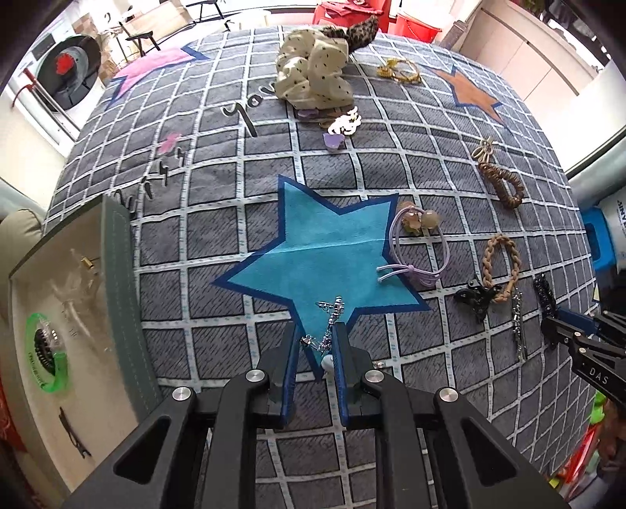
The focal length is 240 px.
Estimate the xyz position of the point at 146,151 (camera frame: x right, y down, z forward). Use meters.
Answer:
(-0.157, -0.108, 0.165)

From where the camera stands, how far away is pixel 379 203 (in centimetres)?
16.7

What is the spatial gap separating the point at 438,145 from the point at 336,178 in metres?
0.12

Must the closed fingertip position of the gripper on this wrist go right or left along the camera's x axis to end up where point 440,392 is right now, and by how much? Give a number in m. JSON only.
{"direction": "right", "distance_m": 0.043}

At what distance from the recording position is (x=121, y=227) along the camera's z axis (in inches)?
5.24

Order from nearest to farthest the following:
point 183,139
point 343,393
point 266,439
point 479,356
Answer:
point 343,393 → point 266,439 → point 479,356 → point 183,139

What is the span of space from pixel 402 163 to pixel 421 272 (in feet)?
0.31

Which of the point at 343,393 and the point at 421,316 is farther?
the point at 421,316

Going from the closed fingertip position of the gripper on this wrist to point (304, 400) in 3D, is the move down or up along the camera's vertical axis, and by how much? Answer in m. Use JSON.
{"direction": "down", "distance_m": 0.047}

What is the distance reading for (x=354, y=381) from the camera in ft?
0.26

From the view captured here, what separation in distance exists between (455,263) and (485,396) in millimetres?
115

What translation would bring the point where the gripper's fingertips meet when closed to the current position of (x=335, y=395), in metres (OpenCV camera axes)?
(0.013, 0.045, 0.005)

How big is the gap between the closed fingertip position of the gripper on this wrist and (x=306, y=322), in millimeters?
16

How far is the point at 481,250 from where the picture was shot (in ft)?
0.55

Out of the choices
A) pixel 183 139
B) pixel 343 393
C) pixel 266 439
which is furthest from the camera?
pixel 183 139

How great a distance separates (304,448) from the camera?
12.6 cm

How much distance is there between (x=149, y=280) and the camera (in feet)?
0.47

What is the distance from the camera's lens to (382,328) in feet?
0.48

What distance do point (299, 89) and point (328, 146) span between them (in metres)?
0.06

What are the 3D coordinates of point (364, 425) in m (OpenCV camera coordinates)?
(0.016, 0.053, 0.067)

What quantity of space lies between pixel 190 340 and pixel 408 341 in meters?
0.14

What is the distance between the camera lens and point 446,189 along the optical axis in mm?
176

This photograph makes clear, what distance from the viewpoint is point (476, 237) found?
0.17 m

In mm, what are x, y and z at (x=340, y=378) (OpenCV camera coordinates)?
(9, 41, 83)

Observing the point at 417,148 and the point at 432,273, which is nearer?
the point at 432,273

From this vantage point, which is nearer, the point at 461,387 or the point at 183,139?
the point at 461,387

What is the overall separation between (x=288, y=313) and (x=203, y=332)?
5.7cm
